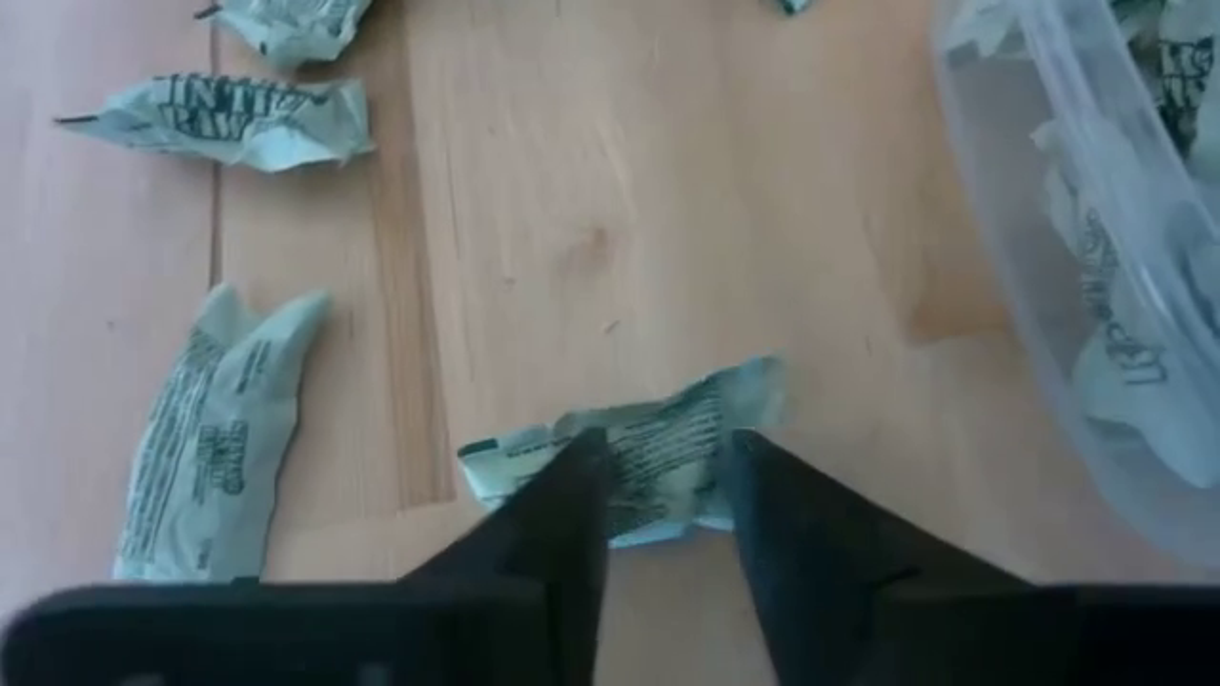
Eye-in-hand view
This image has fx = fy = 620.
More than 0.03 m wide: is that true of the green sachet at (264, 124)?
No
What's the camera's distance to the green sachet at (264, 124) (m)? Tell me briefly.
0.123 m.
